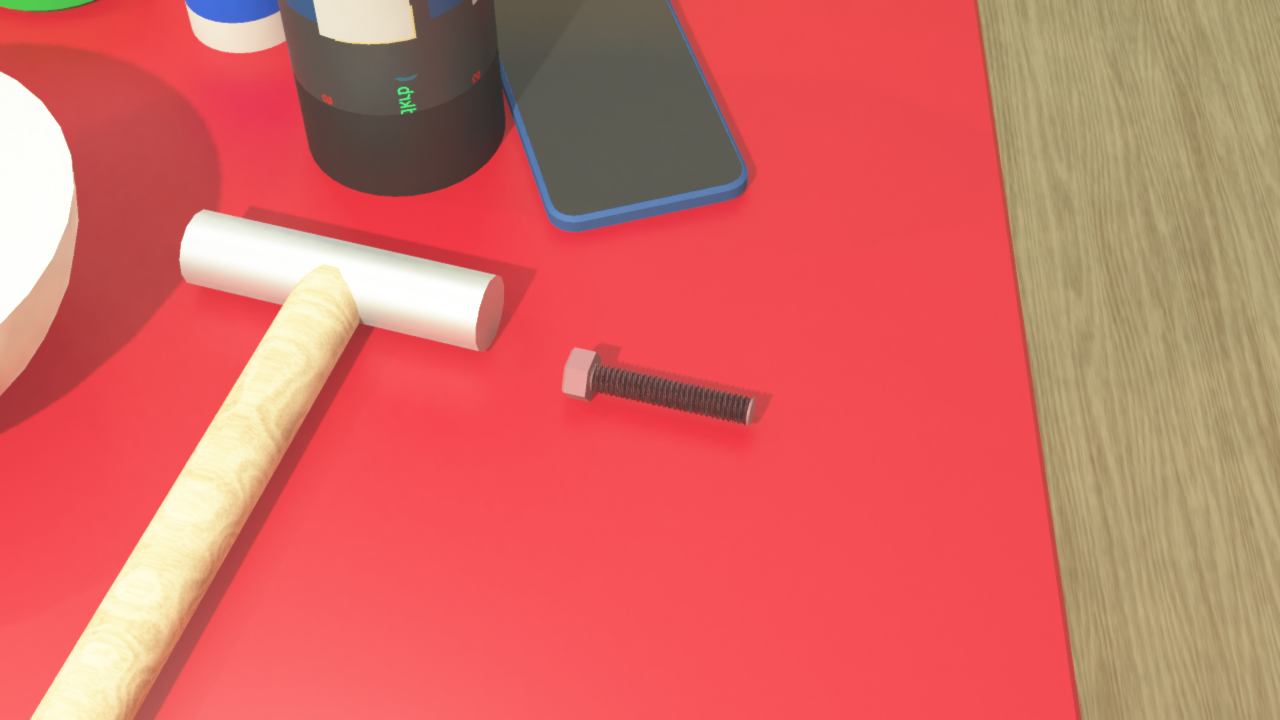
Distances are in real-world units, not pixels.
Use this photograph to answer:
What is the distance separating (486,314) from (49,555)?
16.0 centimetres

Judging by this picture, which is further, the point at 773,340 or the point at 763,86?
the point at 763,86

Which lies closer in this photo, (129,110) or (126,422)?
(126,422)

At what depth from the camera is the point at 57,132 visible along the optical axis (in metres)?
0.612

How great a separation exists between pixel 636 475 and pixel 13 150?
24.7 cm

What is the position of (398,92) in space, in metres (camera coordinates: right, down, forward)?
(-0.085, -0.094, 0.650)

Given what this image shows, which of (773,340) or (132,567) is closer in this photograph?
(132,567)

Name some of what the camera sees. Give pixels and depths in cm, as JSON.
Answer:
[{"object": "hammer", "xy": [254, 428], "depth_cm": 58.6}]

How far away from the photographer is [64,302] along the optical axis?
0.656 meters

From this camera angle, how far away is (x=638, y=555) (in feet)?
1.901

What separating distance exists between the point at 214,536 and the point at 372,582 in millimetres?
50

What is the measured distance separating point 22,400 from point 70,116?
0.145m

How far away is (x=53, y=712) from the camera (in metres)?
0.518

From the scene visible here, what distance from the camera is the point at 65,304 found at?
0.656m

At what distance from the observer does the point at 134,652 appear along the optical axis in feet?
1.752

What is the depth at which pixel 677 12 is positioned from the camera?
2.479ft

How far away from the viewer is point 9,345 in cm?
56.6

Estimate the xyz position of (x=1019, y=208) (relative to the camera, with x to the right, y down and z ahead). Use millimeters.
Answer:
(408, -163, 1994)
